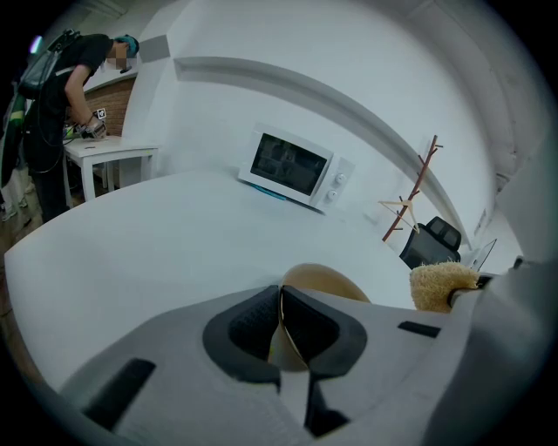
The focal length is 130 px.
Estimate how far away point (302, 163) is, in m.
0.48
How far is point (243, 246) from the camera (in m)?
0.21
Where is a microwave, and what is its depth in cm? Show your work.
Location: (283, 163)
Opposite edges: (284, 196), (307, 140)
Apparent size = sqrt((307 - 284)^2 + (196 - 140)^2) = 61 px
Real size: about 23.4 cm
Distance = focal length * real size / apparent size = 130 * 23.4 / 61 = 49.9 cm
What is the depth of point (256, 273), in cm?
17.3
